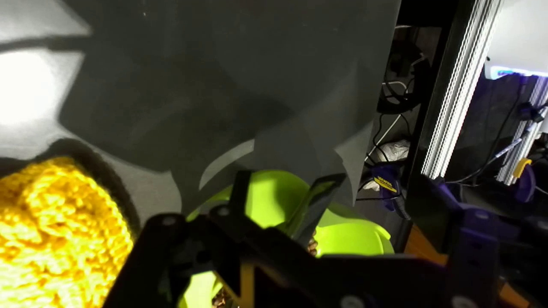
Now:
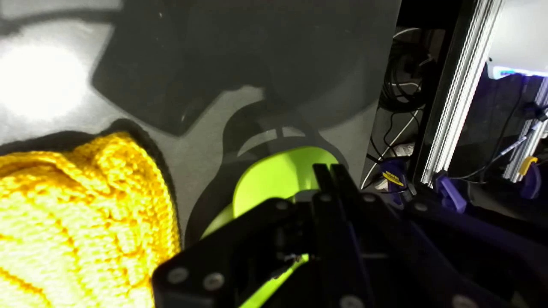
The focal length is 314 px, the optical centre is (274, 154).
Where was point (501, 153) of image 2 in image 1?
[496, 156]
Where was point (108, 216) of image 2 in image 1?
[44, 270]
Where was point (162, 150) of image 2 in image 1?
[121, 175]
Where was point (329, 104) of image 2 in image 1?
[321, 112]
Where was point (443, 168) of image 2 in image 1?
[440, 174]
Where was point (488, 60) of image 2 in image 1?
[486, 59]
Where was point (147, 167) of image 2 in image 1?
[97, 200]
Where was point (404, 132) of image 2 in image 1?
[391, 131]
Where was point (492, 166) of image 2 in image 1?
[486, 169]
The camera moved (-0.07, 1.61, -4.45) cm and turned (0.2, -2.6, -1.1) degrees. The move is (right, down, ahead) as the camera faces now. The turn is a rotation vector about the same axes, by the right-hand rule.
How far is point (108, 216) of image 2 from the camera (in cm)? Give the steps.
Match in image 1: (44, 270)
Lens distortion: small
Without the rotation = (44, 270) rotated by (-0.2, 2.6, 1.1) degrees = (63, 263)
Shift in y = 263 - 216 = 47 px
Pixels from centre = 263 - 154 = 109 px
Depth = (focal length × move down - pixels from centre × move ahead) / shift = (314 × 1.61 - 109 × (-4.45)) / 47 = (505.54 - (-485.05)) / 47 = 990.59 / 47 = 21.1 cm
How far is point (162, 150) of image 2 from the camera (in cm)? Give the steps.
Match in image 1: (121, 175)
Lens distortion: small
Without the rotation = (121, 175) rotated by (-0.2, 2.6, 1.1) degrees = (138, 173)
Shift in x = 138 - 162 = -24 px
Pixels from centre = 138 - 274 = -136 px
Depth = (focal length × move right - pixels from centre × move ahead) / shift = (314 × (-0.07) - (-136) × (-4.45)) / (-24) = (-21.98 - 605.2) / (-24) = -627.18 / (-24) = 26.1 cm
